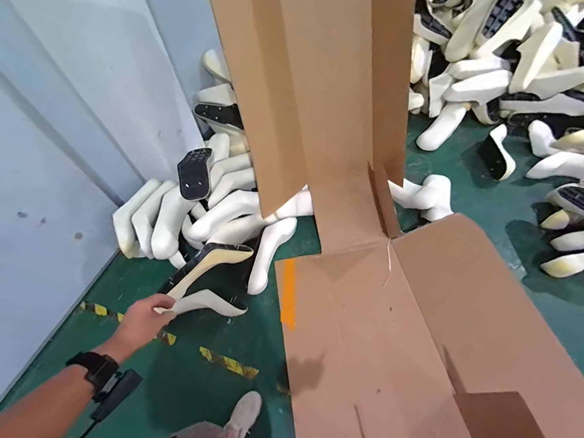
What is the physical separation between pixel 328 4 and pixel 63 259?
209.8 centimetres

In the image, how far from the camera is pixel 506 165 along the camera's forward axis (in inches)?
68.42

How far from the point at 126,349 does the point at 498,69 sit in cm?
294.1

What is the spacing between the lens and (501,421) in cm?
84.0

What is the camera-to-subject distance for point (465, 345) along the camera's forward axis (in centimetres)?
116.5

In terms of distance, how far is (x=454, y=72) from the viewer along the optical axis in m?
2.177

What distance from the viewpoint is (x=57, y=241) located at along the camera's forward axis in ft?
4.246

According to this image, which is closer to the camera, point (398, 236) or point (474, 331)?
point (474, 331)

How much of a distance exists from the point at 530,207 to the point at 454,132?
0.849 meters

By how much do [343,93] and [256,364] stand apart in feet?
5.811

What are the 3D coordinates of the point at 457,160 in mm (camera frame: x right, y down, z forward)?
(1298, -464, 2015)

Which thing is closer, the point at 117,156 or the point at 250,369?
the point at 250,369

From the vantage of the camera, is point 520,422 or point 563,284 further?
point 563,284

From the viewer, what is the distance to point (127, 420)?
3.544 ft

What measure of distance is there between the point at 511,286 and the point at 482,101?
1.725 metres

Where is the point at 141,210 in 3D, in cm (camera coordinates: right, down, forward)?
(-83.1, -4.9, 141.5)

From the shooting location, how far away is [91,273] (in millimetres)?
1464

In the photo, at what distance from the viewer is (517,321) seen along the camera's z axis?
1.046 m

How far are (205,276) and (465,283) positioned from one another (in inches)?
52.28

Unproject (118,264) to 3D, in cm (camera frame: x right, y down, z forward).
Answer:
(-104.0, 27.6, 153.7)

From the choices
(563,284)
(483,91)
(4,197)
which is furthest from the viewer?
(483,91)

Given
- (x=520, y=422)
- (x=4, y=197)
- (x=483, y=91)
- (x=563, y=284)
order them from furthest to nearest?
(x=483, y=91) → (x=563, y=284) → (x=4, y=197) → (x=520, y=422)

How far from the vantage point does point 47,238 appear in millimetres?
1256
